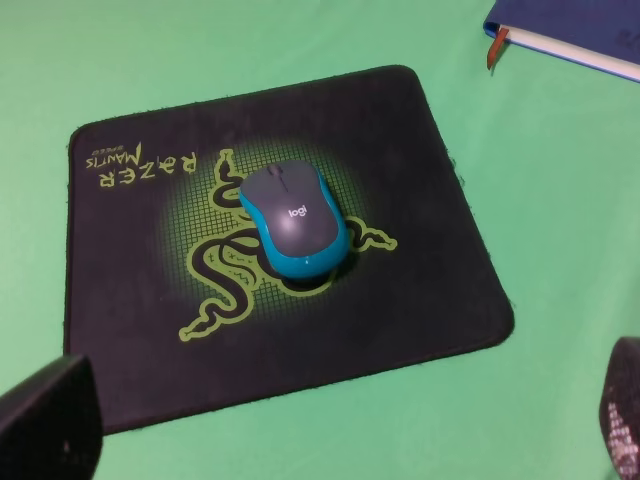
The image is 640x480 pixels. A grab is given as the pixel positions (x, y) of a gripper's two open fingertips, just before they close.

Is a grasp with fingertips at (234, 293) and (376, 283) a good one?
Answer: No

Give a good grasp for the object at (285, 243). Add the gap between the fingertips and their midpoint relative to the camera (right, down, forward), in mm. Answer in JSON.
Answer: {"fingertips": [[241, 243], [350, 205]], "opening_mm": 75, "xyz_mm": [-19, -12, 393]}

